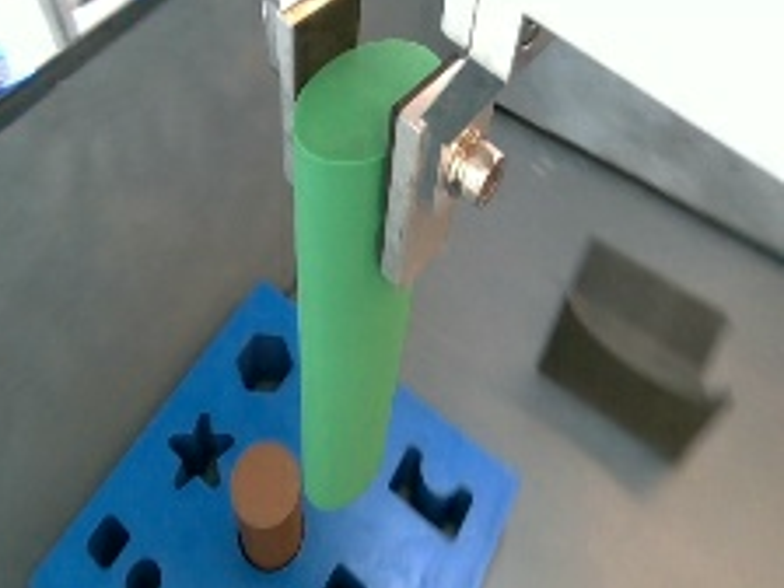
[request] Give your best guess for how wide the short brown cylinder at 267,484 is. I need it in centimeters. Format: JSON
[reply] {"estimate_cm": 3.5}
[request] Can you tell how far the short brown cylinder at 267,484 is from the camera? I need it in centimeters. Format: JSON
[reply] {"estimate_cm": 31.5}
